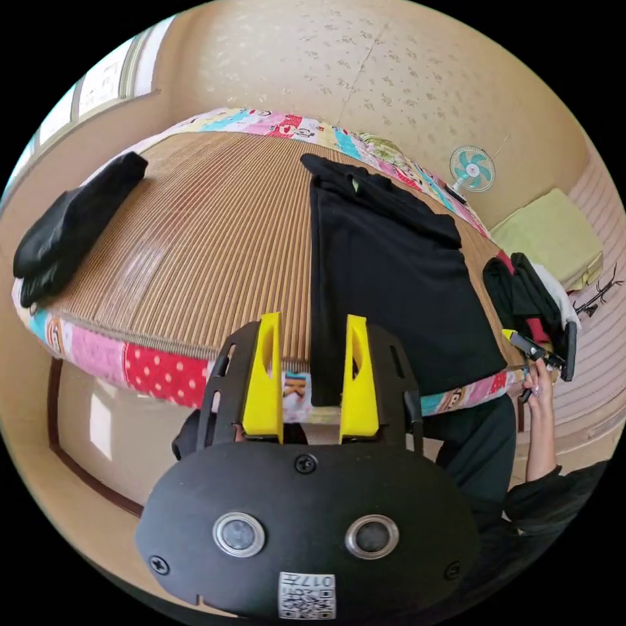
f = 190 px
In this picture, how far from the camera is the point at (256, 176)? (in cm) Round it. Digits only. 39
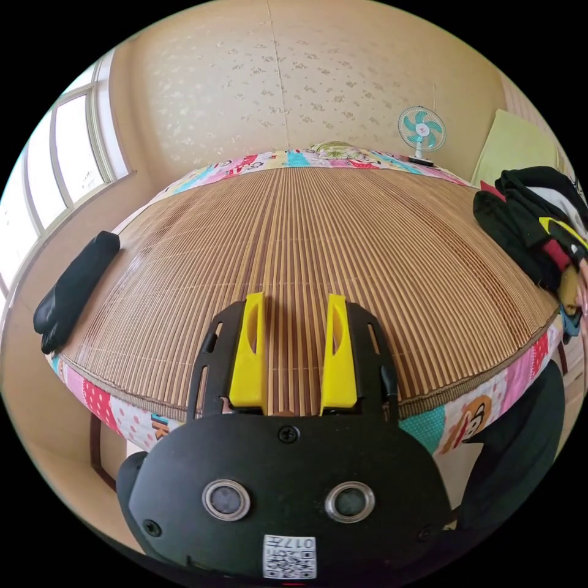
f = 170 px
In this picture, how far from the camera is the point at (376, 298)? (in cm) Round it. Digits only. 18
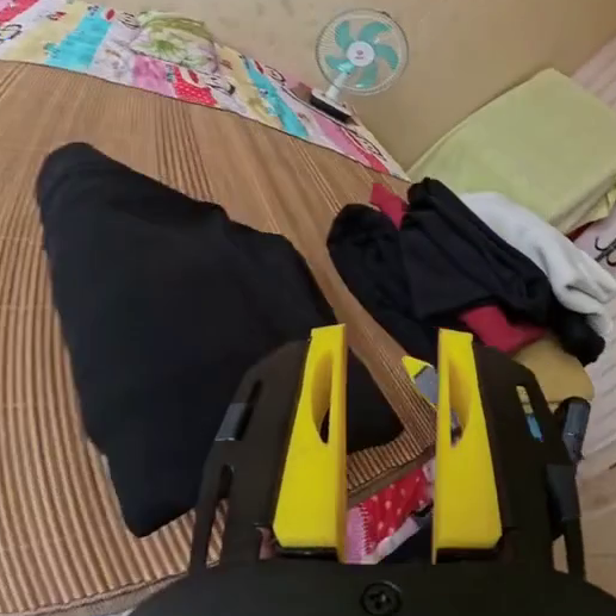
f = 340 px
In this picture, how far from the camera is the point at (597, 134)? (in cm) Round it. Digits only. 138
